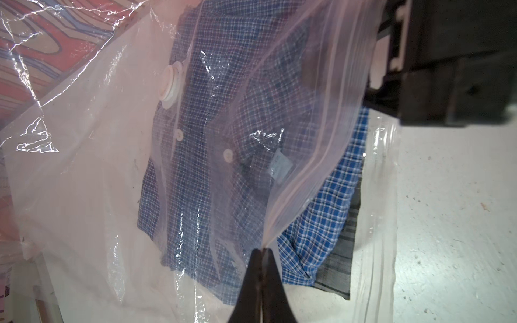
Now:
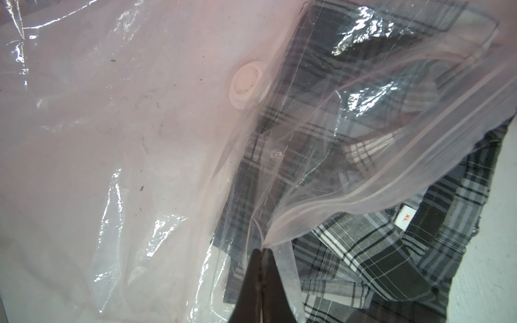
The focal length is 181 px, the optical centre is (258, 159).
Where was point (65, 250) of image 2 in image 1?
[91, 259]
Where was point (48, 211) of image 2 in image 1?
[77, 231]
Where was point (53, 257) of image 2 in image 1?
[84, 266]
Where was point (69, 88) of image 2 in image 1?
[80, 135]
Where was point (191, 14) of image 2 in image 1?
[152, 58]
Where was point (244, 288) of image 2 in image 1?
on the gripper
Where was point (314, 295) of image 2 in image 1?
hidden
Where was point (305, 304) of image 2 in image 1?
hidden
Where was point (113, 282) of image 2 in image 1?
[126, 280]
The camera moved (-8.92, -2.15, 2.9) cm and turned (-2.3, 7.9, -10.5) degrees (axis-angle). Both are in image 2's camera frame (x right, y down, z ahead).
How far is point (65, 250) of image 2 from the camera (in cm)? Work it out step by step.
In image 1: (91, 259)
Lens distortion: small, but non-square pixels can throw off triangulation
Depth: about 23.1 cm
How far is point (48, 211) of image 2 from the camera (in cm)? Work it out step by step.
In image 1: (77, 231)
Lens distortion: small
Corrected for the turn = (77, 231) rotated by (2.3, -7.9, 10.5) degrees = (10, 193)
Parallax in x = 10 - 48 = -38 px
Pixels from centre = 10 - 258 = -248 px
Depth = (focal length * move right - pixels from centre * move ahead) / parallax = (181 * (-8.92) - (-248) * 2.9) / (-38) = (-1614.52 - (-719.2)) / (-38) = -895.32 / (-38) = 23.6 cm
